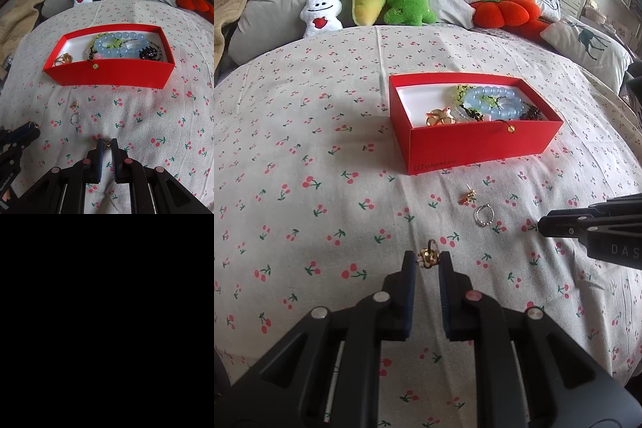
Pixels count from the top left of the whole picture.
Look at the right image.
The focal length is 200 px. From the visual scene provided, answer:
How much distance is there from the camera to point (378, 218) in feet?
0.505

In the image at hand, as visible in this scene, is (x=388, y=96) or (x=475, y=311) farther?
(x=388, y=96)

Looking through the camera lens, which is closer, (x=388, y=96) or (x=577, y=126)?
(x=388, y=96)

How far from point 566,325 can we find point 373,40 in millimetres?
513

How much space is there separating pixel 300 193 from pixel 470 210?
0.151 m

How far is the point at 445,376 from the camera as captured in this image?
0.341 feet

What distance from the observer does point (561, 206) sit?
18.5cm

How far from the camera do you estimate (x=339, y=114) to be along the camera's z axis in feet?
0.670

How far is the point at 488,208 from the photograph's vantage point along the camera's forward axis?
0.176 metres

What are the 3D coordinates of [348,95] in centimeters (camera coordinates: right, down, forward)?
(-10.6, -15.5, 21.9)

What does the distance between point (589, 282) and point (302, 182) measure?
0.282 meters

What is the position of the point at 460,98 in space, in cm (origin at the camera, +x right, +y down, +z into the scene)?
(3.5, -12.3, 18.9)

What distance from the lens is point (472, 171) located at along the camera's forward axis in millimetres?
192

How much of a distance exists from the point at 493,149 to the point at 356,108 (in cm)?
16.5

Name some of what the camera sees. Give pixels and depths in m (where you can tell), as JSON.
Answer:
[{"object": "gold earring", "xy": [428, 255], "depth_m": 0.124}, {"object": "red box", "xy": [480, 151], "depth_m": 0.186}, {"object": "silver ring", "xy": [483, 216]}, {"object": "gold stud", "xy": [467, 196], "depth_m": 0.179}]

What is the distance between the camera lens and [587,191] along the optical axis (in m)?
0.198

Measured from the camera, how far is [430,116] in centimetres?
14.9

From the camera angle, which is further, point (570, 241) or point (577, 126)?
point (577, 126)
